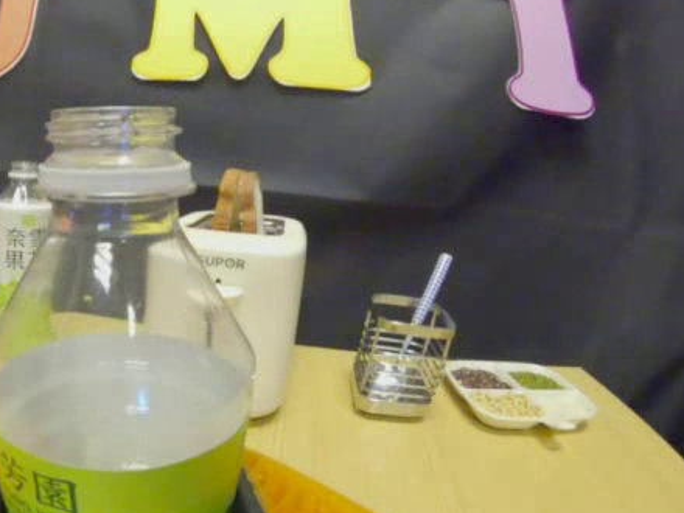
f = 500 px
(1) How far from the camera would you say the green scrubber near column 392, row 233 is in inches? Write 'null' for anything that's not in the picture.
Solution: null
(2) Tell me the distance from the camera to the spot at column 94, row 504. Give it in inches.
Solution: 3.3 inches
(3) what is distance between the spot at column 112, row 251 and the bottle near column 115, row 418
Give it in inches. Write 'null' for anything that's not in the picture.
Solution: 1.6 inches
